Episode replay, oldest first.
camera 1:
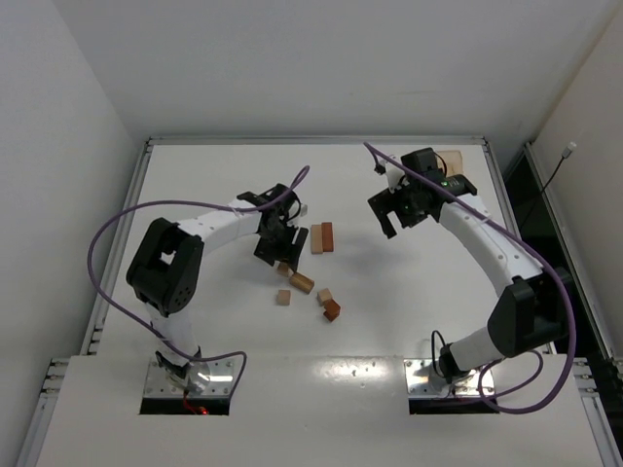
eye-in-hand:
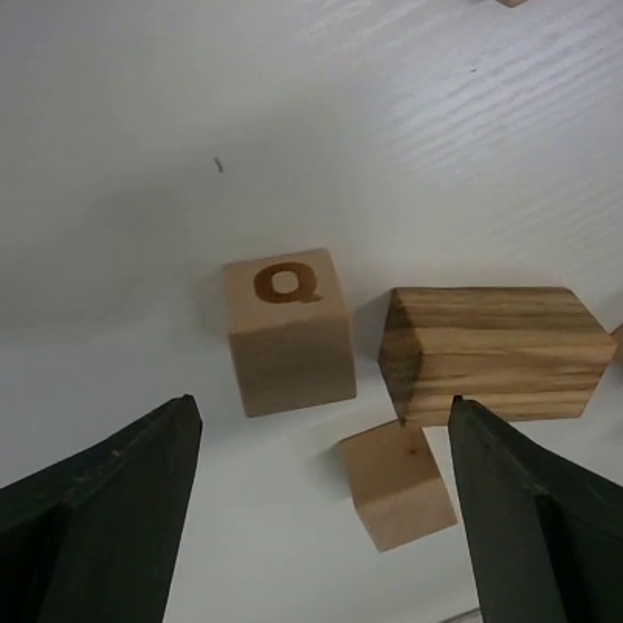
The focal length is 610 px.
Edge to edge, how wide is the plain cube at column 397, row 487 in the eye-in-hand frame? 2.9 cm
